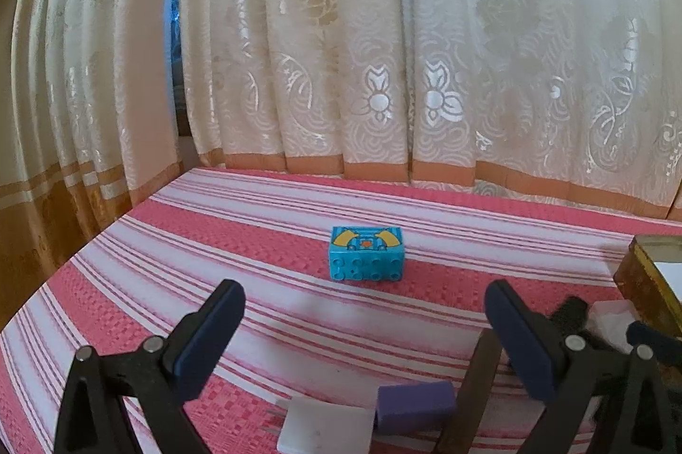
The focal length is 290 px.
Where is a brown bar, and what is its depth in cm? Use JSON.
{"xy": [471, 391], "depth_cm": 12.8}
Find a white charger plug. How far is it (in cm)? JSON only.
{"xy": [324, 437], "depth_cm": 11.0}
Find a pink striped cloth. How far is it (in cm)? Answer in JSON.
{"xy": [230, 244], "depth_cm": 28.7}
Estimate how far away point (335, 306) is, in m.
0.220
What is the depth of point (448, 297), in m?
0.228
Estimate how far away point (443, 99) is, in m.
0.330
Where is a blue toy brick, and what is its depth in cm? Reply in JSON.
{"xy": [366, 254], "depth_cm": 23.5}
